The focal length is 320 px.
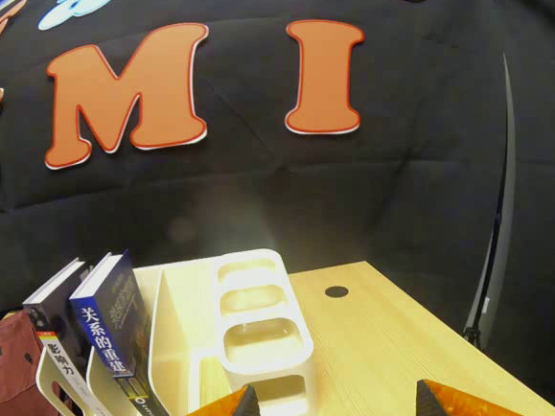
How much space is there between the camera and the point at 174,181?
58.0 centimetres

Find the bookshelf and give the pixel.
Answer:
(254, 334)

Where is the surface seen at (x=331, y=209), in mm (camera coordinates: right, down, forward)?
(116, 3, 662)

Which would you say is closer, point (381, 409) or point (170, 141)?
point (381, 409)

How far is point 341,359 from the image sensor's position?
16.01 inches

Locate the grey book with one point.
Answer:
(57,324)

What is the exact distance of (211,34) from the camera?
1.628ft

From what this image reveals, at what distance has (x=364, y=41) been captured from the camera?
1.803ft

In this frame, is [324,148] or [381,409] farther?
[324,148]

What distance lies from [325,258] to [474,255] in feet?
1.497

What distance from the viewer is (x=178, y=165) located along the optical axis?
568 mm

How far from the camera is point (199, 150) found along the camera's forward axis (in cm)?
56.8

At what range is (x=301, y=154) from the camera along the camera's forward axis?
1.998ft

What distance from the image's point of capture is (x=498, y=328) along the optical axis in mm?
662

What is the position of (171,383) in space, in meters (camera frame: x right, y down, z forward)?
(-0.146, 0.241, 0.313)

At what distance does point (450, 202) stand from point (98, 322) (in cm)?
77.3

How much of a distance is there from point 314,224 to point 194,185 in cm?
27.5

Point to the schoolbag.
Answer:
[10,386]

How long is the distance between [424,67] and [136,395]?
86.0 cm
